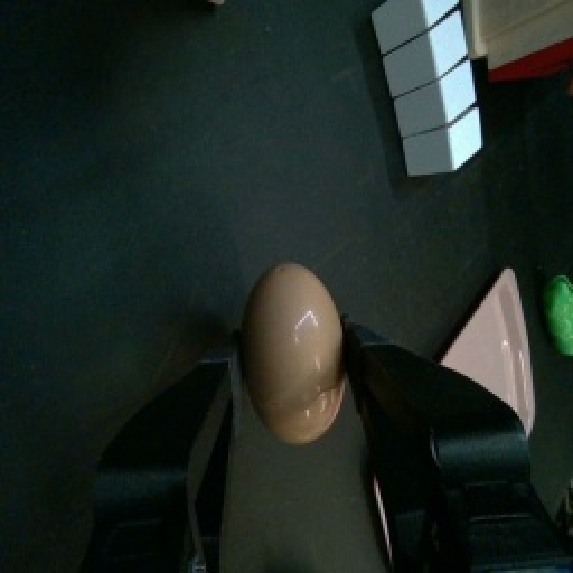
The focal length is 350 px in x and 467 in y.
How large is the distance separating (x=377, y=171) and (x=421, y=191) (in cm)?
4.7

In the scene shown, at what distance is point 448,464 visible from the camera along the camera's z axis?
7.2cm

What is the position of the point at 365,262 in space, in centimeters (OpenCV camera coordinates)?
(4.8, -1.2, 21.7)

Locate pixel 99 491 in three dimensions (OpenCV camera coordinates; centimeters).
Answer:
(-3.7, 3.0, 6.9)

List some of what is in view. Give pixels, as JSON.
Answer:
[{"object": "tan egg", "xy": [294, 350]}]

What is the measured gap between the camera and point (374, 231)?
22.0cm

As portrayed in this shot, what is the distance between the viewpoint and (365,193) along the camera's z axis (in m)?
0.214

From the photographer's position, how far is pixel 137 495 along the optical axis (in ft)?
0.226

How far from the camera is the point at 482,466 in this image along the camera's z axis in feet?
0.236

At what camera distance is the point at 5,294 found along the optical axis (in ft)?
0.401

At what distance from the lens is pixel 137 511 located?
0.069 metres

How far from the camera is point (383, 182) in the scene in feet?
0.730

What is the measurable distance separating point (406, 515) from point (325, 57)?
0.173m
